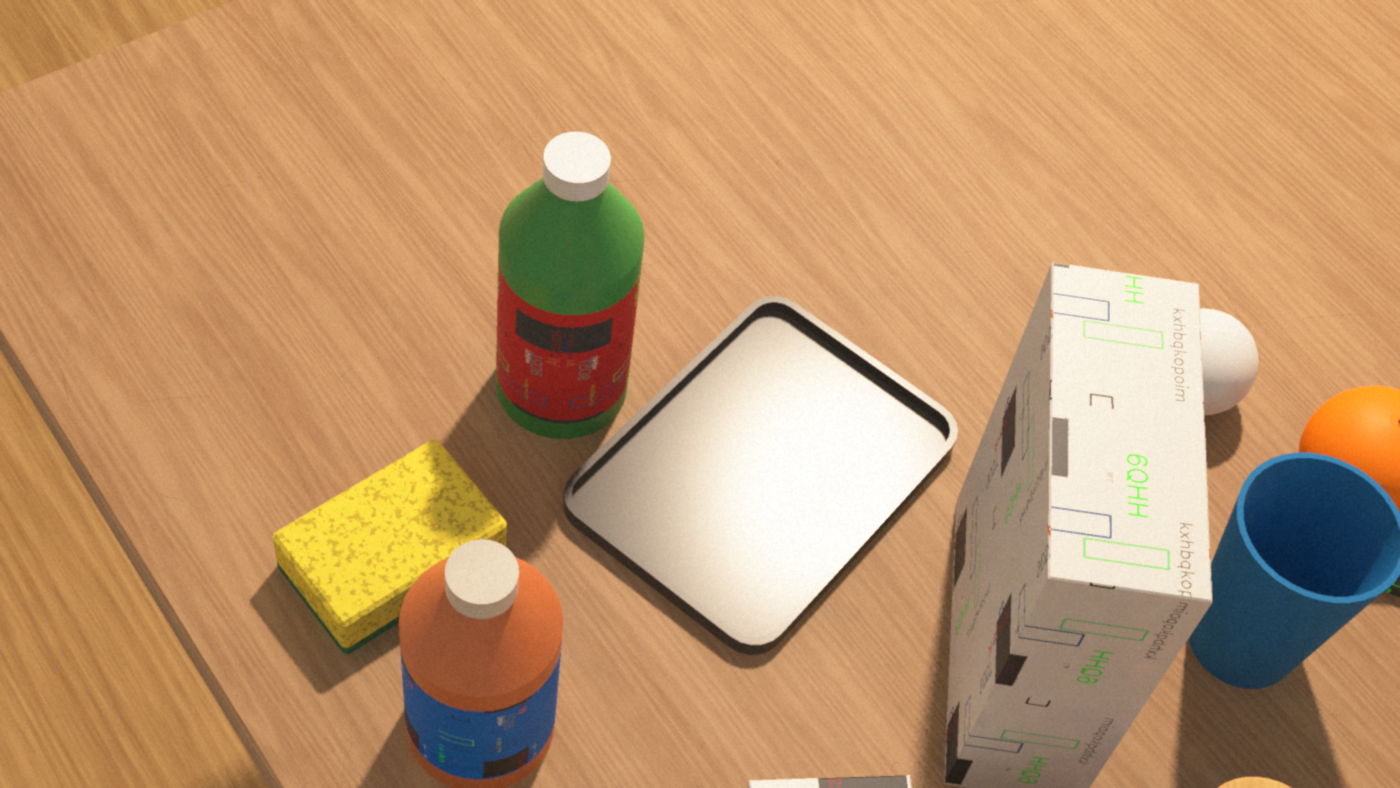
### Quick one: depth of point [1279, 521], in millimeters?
954 millimeters

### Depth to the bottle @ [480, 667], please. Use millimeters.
817 millimeters

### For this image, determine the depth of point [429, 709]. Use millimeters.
847 millimeters

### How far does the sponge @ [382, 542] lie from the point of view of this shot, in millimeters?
938 millimeters

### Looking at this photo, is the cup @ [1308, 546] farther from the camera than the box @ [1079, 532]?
Yes

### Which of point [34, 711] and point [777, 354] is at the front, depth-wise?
Point [777, 354]

